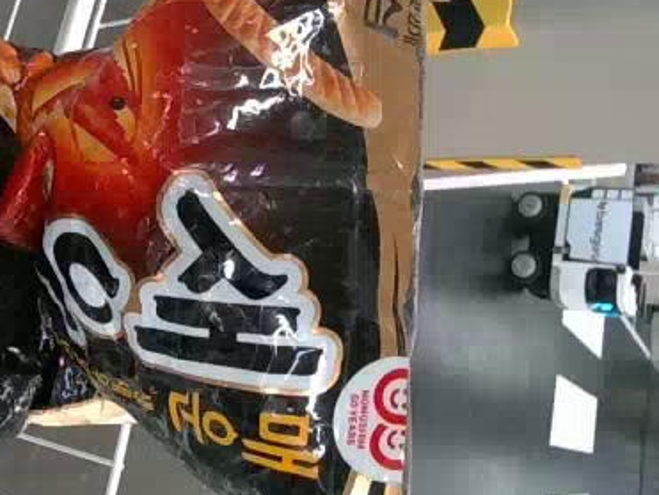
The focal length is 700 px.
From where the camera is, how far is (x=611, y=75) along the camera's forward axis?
149.3cm

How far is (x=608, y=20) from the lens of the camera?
4.335 ft

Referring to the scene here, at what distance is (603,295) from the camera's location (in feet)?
12.628

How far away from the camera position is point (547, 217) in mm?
3939

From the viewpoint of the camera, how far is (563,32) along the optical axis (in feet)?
4.562

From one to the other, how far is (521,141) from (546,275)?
7.290ft

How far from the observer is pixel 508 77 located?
1585mm

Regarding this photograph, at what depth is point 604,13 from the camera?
1.319 metres

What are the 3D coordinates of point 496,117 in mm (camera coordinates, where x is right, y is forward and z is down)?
(416, 1781, -328)

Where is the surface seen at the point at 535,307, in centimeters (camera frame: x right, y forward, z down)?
(119.4, 419.3, 35.0)

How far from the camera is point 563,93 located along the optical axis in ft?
5.256

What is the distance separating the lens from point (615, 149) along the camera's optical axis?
5.920 feet

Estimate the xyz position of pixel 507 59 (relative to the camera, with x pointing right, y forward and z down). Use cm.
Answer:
(37.8, 151.8, -40.6)

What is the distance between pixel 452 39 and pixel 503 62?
0.542 feet
